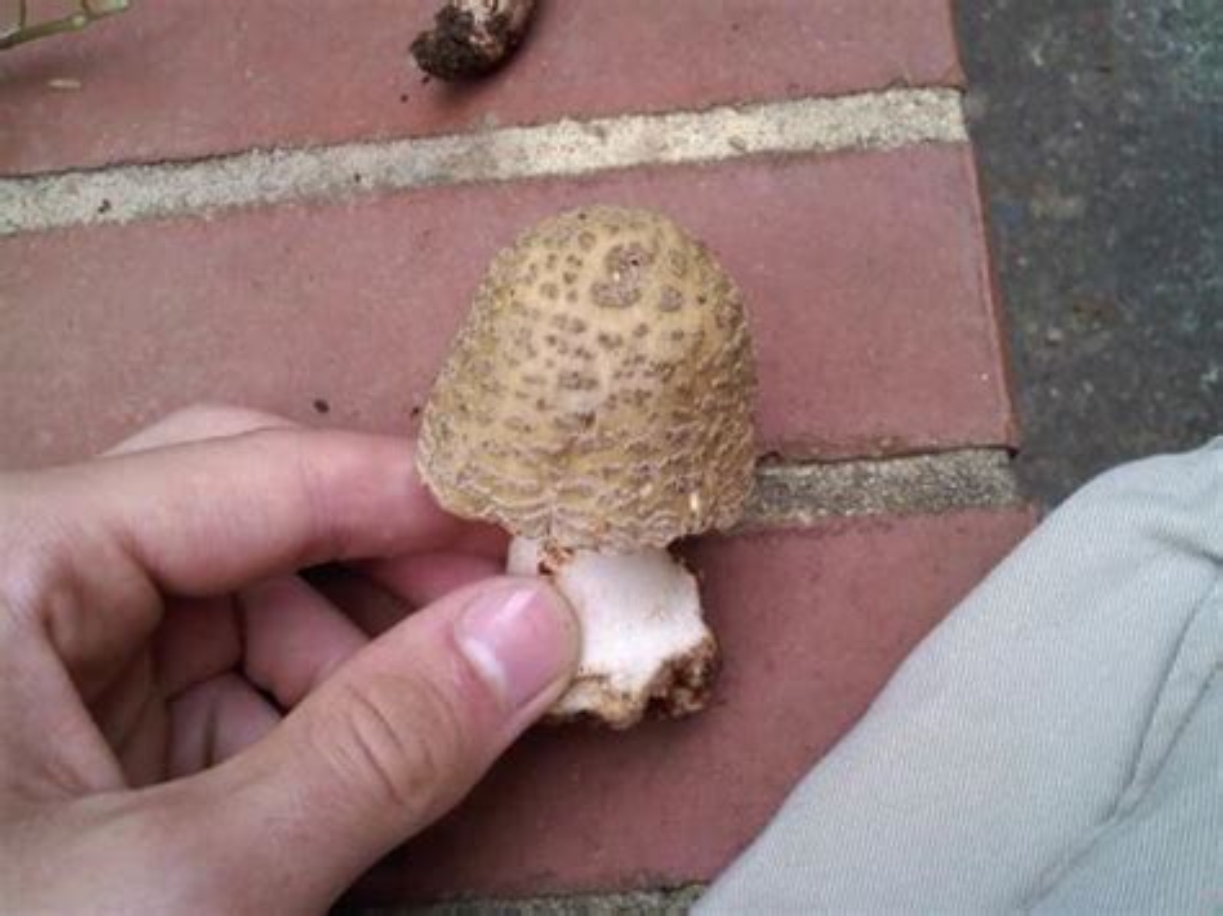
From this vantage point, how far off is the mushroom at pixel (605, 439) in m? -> approximately 0.350 m
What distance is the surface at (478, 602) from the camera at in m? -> approximately 0.371 m
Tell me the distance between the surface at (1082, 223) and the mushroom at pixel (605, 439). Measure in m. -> approximately 0.104 m
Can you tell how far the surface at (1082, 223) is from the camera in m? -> approximately 0.401 m
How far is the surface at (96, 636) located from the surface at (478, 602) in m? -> approximately 0.062 m
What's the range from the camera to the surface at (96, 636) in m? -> approximately 0.372 m
